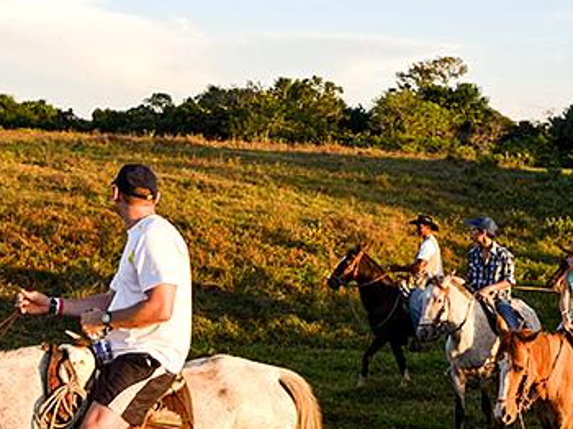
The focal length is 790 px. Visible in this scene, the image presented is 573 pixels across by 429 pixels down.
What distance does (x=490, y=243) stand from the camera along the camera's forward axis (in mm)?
10842

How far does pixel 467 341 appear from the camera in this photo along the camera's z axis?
10166 millimetres

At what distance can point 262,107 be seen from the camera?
54804 mm

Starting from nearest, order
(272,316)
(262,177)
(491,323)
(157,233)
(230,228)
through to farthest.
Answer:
(157,233)
(491,323)
(272,316)
(230,228)
(262,177)

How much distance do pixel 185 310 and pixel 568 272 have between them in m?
5.73

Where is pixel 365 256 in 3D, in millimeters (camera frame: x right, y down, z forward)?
(1434, 753, 14161)

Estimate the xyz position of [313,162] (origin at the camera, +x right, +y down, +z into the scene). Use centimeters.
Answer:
(112, -210, 3256)

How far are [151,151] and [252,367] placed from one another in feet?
86.7

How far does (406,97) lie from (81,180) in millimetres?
40409

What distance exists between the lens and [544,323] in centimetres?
1780

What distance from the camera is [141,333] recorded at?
15.3ft

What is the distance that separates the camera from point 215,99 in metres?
64.1

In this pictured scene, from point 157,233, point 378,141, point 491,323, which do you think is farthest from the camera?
point 378,141

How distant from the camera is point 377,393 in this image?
12.7m

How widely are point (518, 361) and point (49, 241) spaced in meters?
13.5

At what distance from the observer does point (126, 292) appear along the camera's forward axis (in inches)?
182

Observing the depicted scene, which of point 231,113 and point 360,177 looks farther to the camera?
point 231,113

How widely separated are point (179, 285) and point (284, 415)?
1347 millimetres

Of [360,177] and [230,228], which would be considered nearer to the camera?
[230,228]

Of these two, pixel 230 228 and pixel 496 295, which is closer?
pixel 496 295

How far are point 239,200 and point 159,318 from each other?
19148 mm

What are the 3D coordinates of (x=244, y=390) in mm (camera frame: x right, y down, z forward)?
(-280, 1181, 5267)

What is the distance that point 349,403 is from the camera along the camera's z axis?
11.9m
